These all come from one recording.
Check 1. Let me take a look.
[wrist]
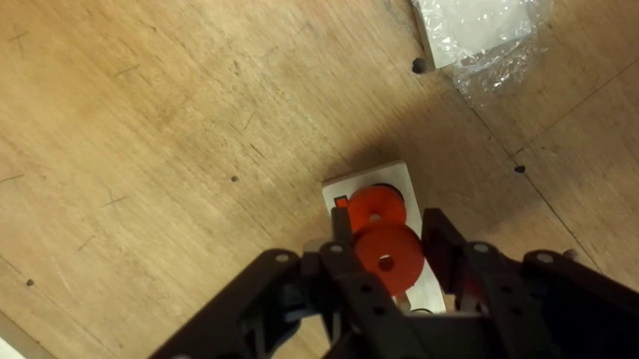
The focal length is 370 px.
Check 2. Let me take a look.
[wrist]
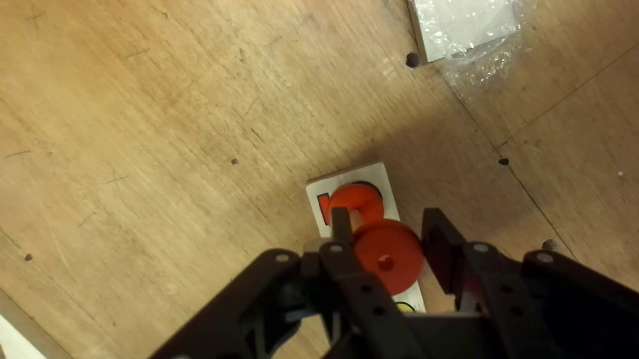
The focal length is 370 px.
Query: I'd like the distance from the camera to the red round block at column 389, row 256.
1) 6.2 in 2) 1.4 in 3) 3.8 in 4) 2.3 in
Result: 1
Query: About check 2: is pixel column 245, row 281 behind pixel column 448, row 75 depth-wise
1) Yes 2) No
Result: 2
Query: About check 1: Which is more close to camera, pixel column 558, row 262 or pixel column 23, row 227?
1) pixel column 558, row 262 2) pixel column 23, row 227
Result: 1
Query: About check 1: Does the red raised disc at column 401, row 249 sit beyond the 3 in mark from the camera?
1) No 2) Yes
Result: 2
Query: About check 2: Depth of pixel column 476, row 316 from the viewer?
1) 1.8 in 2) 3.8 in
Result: 2
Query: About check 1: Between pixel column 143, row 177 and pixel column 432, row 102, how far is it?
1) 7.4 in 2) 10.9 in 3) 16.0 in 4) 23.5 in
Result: 1
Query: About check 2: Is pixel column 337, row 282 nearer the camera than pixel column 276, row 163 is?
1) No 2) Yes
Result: 2
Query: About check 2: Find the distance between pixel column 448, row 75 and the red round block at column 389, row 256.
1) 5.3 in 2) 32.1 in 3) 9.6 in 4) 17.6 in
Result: 1
